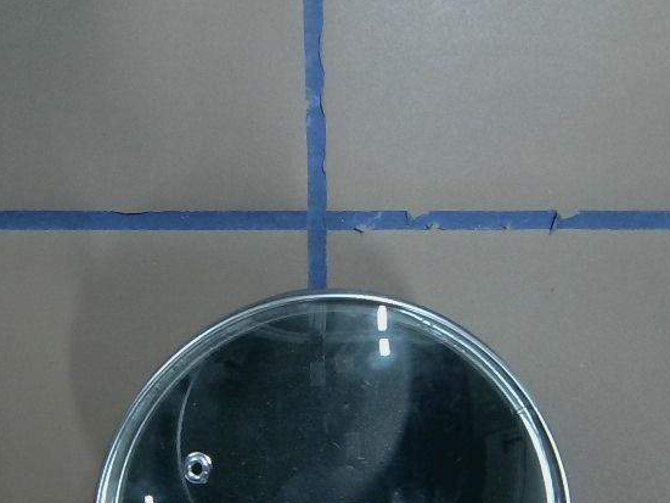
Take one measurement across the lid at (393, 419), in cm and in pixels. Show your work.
Physical size ≈ 16.9 cm
Edge pixels: (124, 419), (540, 419)
Apparent size = 540 - 124 = 416 px
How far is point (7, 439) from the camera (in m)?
0.293
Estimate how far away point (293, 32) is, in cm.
29.3
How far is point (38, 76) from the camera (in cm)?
28.9
